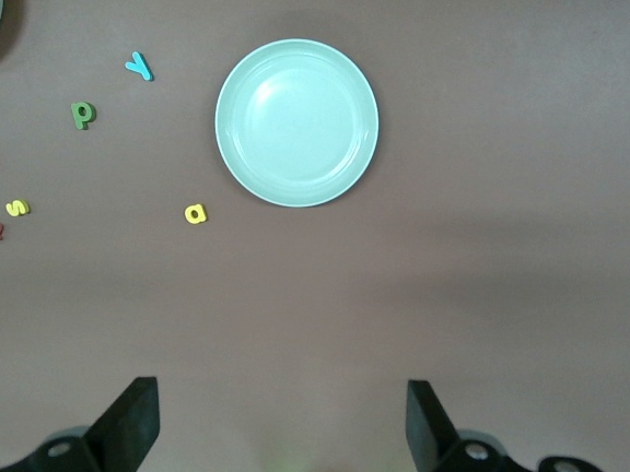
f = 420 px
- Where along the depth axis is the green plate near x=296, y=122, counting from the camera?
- Maybe 53.1 cm.
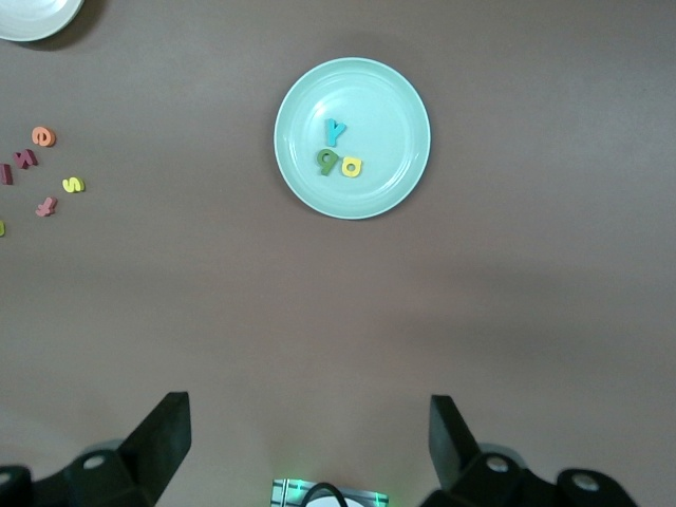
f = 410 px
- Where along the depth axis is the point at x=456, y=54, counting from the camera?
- Maybe 51.1 cm.
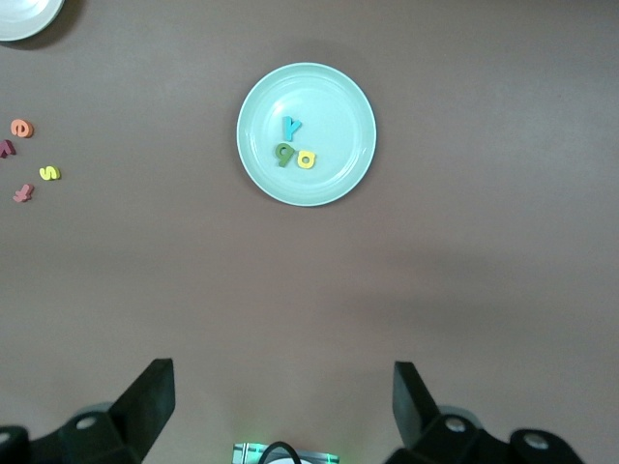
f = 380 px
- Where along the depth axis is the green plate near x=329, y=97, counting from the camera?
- Maybe 53.7 cm.
